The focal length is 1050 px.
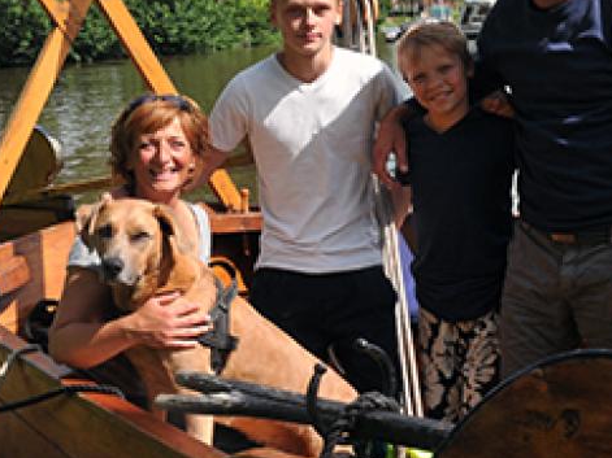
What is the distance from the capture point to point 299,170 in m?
3.49

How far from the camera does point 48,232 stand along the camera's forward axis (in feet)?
19.3

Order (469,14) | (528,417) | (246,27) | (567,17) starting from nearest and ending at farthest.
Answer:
(528,417), (567,17), (469,14), (246,27)

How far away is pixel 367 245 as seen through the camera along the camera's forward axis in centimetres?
357

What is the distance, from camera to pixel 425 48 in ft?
10.2

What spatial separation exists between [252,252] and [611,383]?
4376 millimetres

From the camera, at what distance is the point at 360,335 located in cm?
360

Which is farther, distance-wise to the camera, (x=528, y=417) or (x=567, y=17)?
(x=567, y=17)

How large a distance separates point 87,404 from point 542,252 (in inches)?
61.6

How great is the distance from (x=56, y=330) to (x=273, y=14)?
126 cm

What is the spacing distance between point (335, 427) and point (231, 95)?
1543 millimetres

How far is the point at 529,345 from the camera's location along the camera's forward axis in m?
3.12

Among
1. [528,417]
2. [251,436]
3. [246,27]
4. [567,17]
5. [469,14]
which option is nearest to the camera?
[528,417]

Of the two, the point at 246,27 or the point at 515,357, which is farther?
the point at 246,27

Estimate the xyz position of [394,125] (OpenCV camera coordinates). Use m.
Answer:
(0.28, -0.33, 3.33)

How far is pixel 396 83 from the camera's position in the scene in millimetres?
3598

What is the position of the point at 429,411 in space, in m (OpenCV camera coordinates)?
(0.42, 0.62, 3.58)

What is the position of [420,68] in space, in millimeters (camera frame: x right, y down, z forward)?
(343, -483, 3135)

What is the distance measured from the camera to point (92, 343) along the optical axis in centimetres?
324

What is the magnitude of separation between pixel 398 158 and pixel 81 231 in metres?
1.01

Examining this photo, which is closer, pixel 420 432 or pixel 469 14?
pixel 420 432

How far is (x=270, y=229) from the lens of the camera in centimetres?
364

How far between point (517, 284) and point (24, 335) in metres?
2.84
